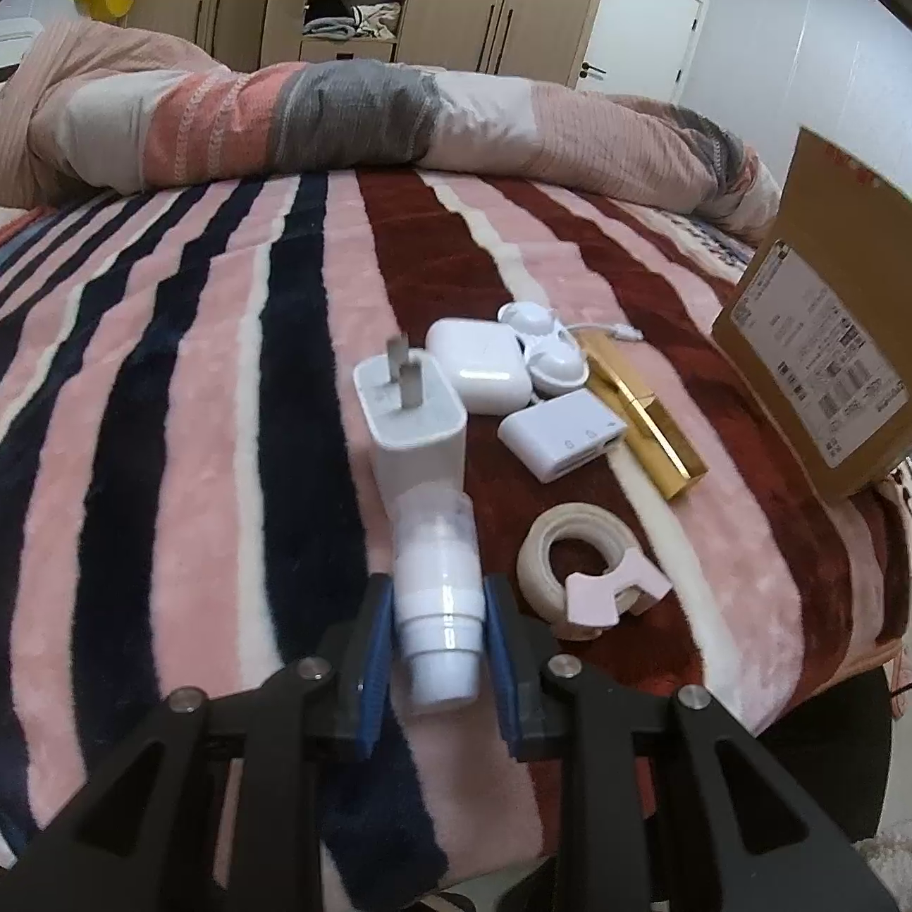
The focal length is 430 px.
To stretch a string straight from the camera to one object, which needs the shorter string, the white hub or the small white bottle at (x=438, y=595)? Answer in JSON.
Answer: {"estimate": "the small white bottle"}
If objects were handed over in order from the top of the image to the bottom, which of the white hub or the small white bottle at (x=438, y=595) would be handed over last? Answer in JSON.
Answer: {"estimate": "the small white bottle"}
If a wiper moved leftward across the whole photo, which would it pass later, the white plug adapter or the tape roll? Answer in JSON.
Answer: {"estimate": "the white plug adapter"}
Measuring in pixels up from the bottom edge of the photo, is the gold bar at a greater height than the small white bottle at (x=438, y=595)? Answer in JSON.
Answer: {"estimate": "yes"}
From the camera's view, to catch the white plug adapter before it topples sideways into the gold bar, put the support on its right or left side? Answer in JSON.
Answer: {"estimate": "right"}
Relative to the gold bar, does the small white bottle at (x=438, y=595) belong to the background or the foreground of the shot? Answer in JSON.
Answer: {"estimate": "the foreground"}
